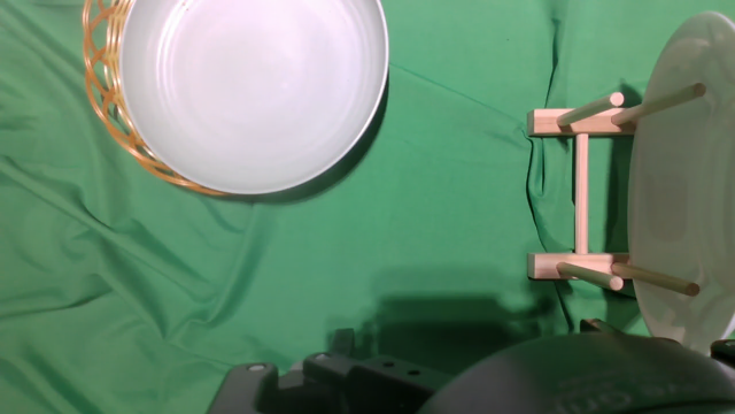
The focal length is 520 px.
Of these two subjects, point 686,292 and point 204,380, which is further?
point 204,380

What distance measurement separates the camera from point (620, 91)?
418 millimetres

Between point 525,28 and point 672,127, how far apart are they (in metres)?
0.139

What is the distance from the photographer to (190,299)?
421mm

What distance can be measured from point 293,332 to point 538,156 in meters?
0.242

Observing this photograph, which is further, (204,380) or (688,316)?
(204,380)

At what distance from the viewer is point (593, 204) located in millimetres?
420

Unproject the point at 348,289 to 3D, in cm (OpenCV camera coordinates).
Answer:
(-2.1, 6.5, 42.1)

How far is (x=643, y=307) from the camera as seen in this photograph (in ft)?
1.199

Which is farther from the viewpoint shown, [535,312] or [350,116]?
[535,312]

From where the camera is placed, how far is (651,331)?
0.346 metres

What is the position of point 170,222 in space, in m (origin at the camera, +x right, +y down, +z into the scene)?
(-0.165, 0.011, 0.421)

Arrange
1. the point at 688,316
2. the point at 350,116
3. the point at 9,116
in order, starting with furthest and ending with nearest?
the point at 9,116 → the point at 350,116 → the point at 688,316

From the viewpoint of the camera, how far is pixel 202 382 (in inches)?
16.62

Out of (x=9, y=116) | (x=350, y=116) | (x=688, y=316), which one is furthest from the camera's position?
(x=9, y=116)

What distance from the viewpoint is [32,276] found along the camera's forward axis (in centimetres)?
41.9

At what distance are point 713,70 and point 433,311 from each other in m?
0.250

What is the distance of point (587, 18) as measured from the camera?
41.7 centimetres

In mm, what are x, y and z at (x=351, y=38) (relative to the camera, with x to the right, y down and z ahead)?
(-17, -129, 393)

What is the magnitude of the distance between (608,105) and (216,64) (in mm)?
281

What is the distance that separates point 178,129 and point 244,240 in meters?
0.099

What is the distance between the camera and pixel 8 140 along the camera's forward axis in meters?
0.418

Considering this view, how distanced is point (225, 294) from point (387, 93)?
208 mm
